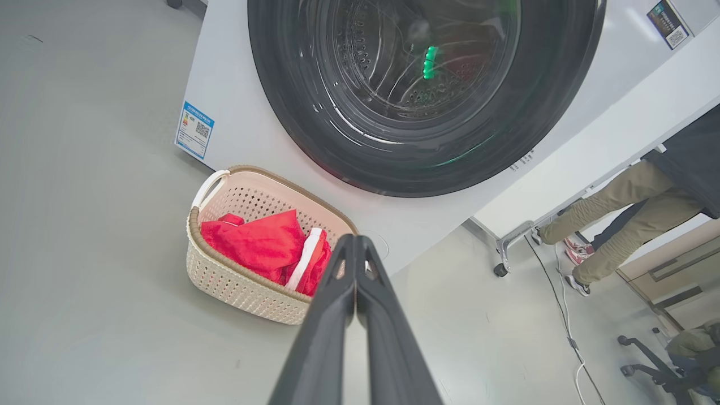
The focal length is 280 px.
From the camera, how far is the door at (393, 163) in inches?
Roughly 18.1 inches.
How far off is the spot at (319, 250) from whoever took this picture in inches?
I'd estimate 18.2 inches.
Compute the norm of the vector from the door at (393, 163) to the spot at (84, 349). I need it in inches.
Around 18.4 inches, point to point.
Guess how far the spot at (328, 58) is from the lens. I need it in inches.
Approximately 17.3 inches.
